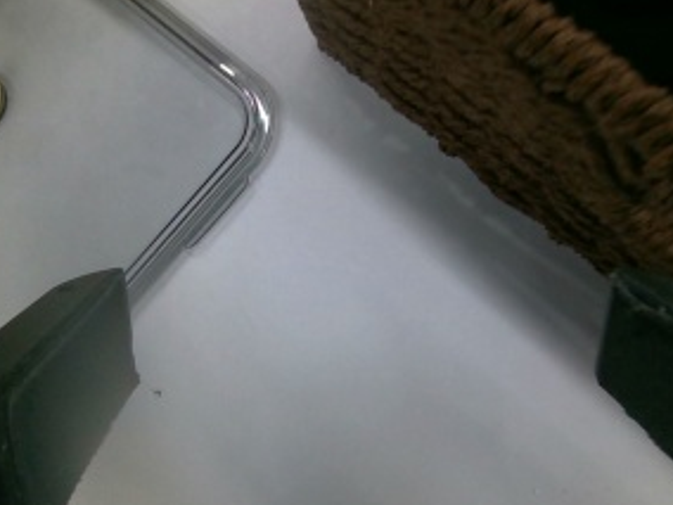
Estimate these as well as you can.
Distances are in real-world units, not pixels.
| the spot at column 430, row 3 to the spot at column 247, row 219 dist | 127 millimeters |
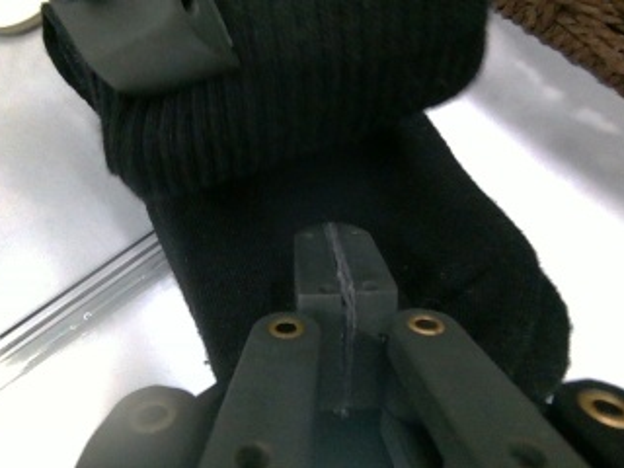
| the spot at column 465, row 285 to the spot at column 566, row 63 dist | 97 millimeters |
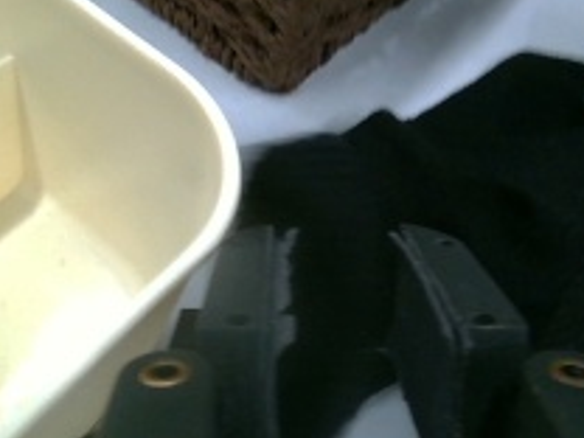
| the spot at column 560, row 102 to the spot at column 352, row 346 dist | 140 millimeters |
